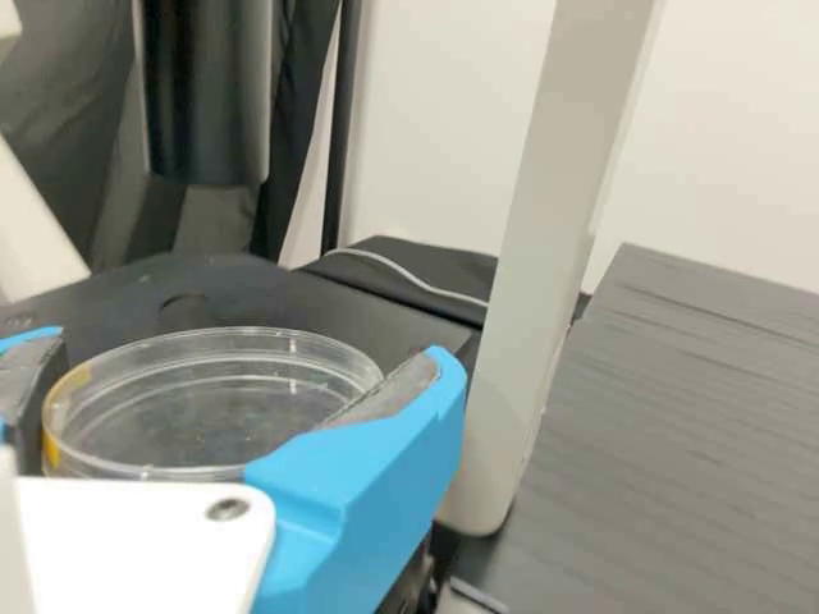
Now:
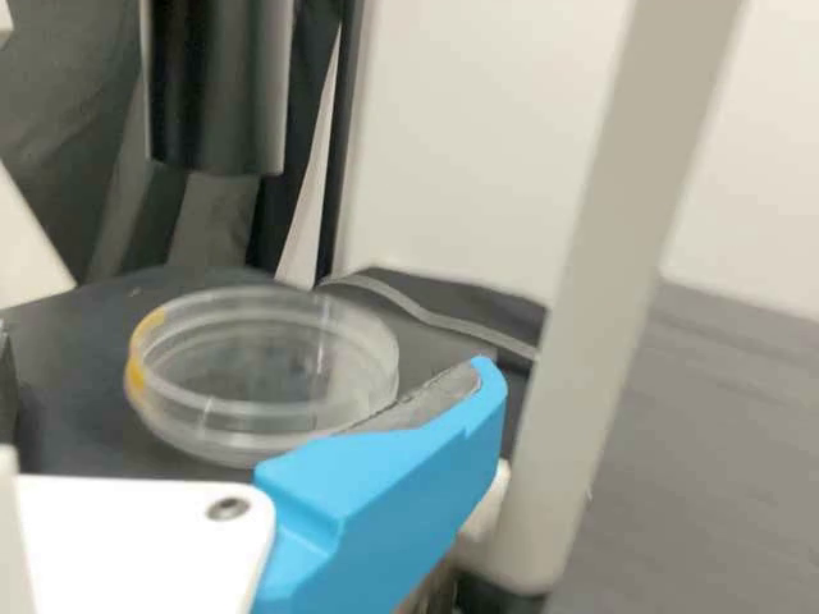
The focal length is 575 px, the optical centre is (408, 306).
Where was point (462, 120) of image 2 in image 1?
[461, 103]
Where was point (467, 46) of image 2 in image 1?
[467, 28]
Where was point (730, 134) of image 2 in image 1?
[726, 123]
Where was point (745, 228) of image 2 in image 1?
[738, 216]
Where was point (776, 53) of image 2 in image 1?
[774, 41]
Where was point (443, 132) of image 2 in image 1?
[442, 114]
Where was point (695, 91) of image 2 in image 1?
[595, 161]
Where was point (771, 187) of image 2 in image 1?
[765, 176]
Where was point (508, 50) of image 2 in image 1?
[507, 33]
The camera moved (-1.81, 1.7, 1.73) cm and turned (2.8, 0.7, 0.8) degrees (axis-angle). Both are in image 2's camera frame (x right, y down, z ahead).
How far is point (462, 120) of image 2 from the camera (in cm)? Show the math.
In image 1: (461, 103)
Lens distortion: small
With the camera's turn undone = (461, 103) rotated by (-2.8, -0.7, -0.8) degrees = (451, 134)
Disparity in y = 134 - 120 = 14 px
Pixels from centre = 134 - 306 = -172 px
Depth = (focal length * move down - pixels from centre * move ahead) / disparity = (575 * 1.7 - (-172) * 1.73) / 14 = (977.5 - (-297.56)) / 14 = 1275.06 / 14 = 91.1 cm
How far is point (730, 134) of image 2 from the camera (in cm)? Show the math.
In image 1: (726, 123)
Lens distortion: small
With the camera's turn undone = (726, 123) rotated by (-2.8, -0.7, -0.8) degrees = (710, 150)
Disparity in x = 710 - 730 = -20 px
Pixels from centre = 710 - 408 = 302 px
Depth = (focal length * move right - pixels from centre * move ahead) / disparity = (575 * (-1.81) - 302 * 1.73) / (-20) = (-1040.75 - 522.46) / (-20) = -1563.21 / (-20) = 78.2 cm
